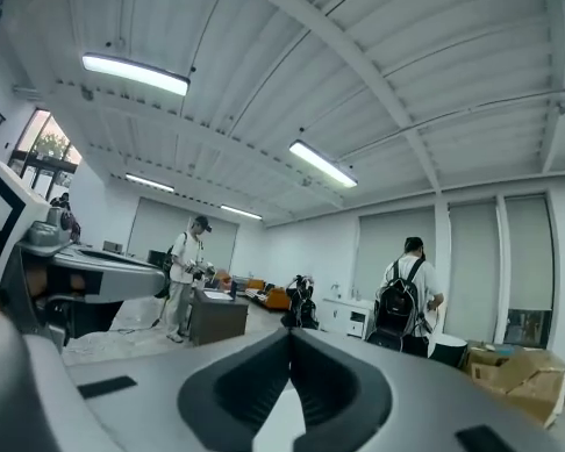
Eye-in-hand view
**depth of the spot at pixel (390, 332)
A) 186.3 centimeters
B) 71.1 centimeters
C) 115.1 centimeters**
C)

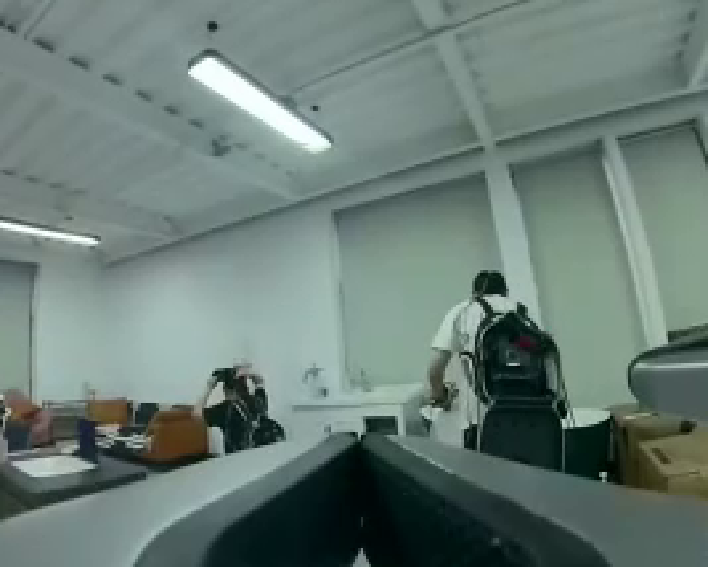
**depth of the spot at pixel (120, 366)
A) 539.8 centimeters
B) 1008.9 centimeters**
A)

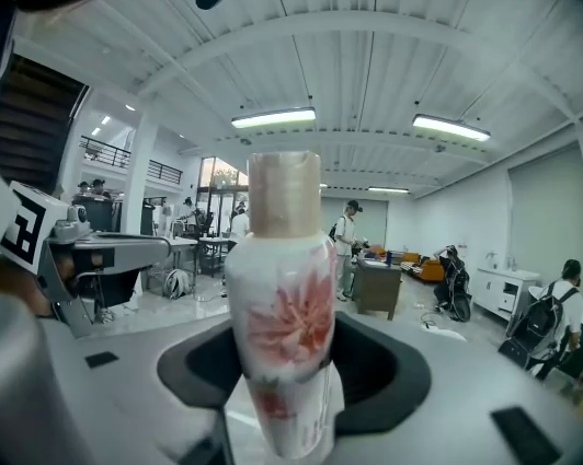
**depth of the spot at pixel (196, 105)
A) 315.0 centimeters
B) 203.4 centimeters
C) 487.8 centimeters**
B)

